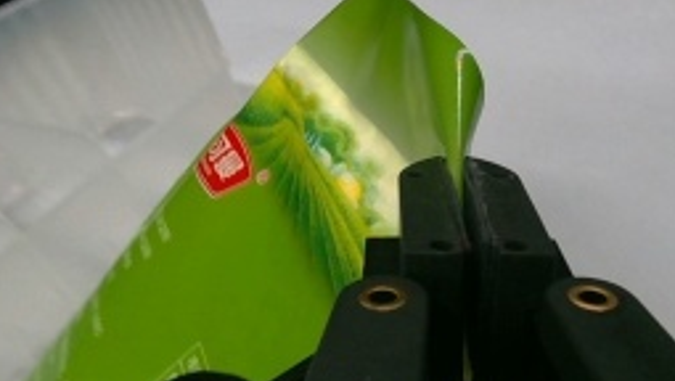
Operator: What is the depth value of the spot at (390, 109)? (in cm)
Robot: The camera is 13.8cm from the spot at (390, 109).
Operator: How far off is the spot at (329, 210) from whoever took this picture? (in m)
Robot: Around 0.140m.
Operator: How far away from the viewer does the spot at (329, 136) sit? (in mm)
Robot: I'd estimate 150mm.
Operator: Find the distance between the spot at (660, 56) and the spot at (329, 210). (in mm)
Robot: About 254mm.
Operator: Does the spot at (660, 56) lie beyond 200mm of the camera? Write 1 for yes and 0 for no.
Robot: 1
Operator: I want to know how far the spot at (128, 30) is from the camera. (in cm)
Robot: About 35.3cm from the camera.
